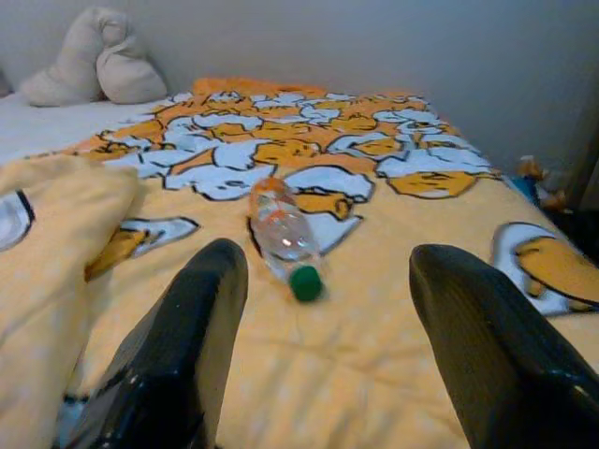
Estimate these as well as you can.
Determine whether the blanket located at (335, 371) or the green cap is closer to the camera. the blanket
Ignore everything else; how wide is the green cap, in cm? 2.7cm
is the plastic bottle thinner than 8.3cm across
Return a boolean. true
